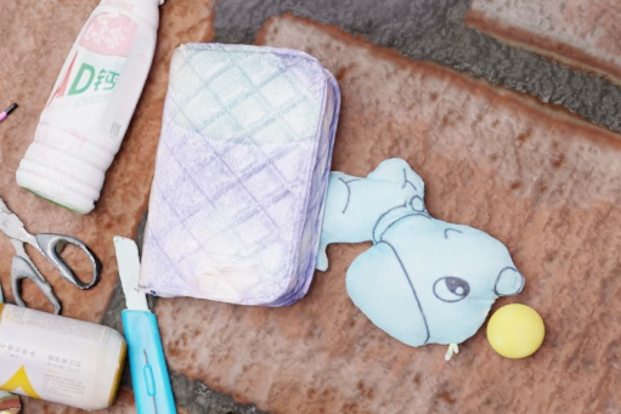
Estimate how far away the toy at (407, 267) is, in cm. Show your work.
Endpoints: (330, 173), (491, 310)
True size ≈ 15.9 cm
Size in the image = sqrt((491 - 330)^2 + (310 - 173)^2) = 211 px
Focal length ≈ 1120 px
Depth = focal length * true size / size in the image = 1120 * 15.9 / 211 = 84.4 cm
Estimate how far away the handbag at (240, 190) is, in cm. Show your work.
Endpoints: (260, 45), (222, 302)
True size ≈ 19.7 cm
Size in the image = sqrt((260 - 222)^2 + (302 - 45)^2) = 260 px
Depth = focal length * true size / size in the image = 1120 * 19.7 / 260 = 84.9 cm
